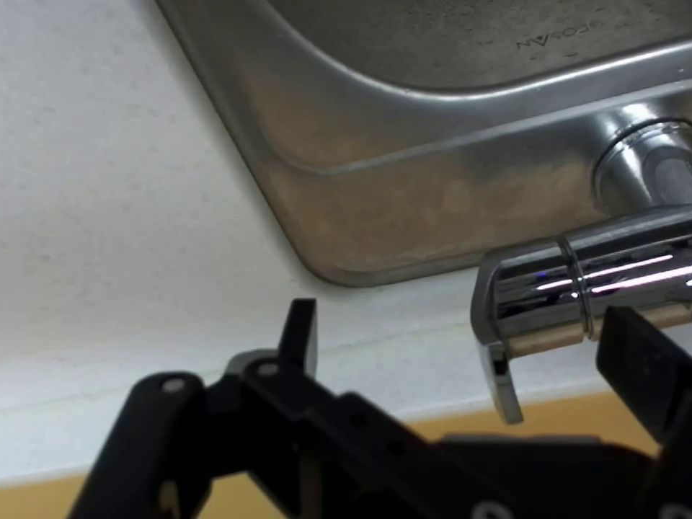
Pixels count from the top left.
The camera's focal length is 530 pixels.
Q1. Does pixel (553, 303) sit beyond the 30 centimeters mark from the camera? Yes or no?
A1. No.

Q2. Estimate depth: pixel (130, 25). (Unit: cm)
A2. Approximately 18.8 centimeters.

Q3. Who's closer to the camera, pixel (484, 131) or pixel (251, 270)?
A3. Pixel (484, 131).

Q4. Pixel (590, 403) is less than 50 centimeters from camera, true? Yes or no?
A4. Yes.

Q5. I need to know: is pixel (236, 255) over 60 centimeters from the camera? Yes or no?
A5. No.

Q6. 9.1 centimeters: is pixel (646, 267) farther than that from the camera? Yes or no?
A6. Yes.

